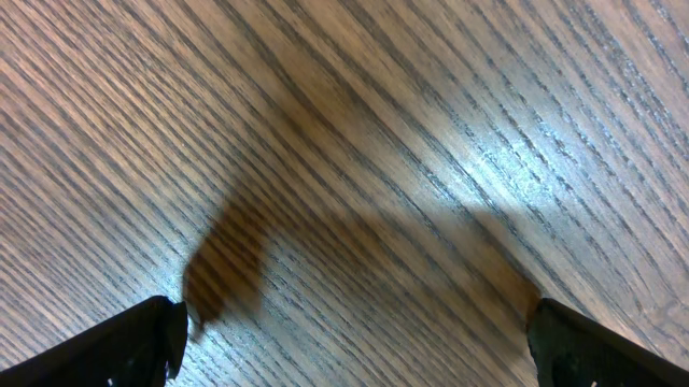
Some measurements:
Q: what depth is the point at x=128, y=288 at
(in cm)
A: 10.0
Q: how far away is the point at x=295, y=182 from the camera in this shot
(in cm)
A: 9.0
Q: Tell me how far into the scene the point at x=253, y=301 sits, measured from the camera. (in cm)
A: 9.8
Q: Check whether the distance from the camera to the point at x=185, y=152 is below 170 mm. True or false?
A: True
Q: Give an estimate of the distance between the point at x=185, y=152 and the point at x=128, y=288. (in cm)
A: 4.5
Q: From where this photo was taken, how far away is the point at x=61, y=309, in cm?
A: 10.3
